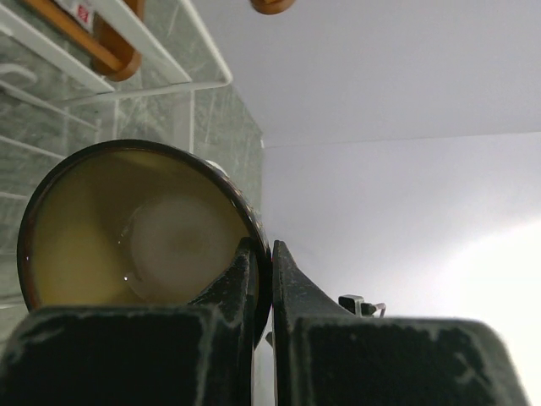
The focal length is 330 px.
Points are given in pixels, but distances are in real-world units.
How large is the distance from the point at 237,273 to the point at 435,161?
34.25 inches

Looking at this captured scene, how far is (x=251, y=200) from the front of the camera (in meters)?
0.78

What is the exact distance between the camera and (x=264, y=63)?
56.5cm

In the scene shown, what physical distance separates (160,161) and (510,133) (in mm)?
923

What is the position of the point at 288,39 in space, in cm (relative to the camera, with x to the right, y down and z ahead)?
(2.9, -25.1, 49.7)

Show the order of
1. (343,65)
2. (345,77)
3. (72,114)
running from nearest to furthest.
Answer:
(72,114) < (343,65) < (345,77)

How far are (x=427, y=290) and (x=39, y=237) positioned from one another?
830mm

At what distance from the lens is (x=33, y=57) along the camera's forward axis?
22.3cm

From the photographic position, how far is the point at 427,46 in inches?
19.53

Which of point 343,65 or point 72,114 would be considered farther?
point 343,65

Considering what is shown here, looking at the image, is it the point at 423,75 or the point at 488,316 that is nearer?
the point at 423,75

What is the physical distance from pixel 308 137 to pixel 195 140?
1.547 feet

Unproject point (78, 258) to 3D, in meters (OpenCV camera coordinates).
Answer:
(-0.093, 0.026, 0.160)

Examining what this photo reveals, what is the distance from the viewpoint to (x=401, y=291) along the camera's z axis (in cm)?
80.4

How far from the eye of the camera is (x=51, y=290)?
150 mm

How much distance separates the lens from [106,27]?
10.83 inches

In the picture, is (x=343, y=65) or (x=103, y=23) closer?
(x=103, y=23)

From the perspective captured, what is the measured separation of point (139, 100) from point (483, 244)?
81.0cm

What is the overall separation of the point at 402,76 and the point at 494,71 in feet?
0.49

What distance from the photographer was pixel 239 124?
69.8 centimetres

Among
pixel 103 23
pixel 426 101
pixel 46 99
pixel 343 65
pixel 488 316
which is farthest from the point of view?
pixel 488 316

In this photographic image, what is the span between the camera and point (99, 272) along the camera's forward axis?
16.6 cm

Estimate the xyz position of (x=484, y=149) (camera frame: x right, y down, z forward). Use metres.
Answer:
(0.538, -0.140, 0.819)
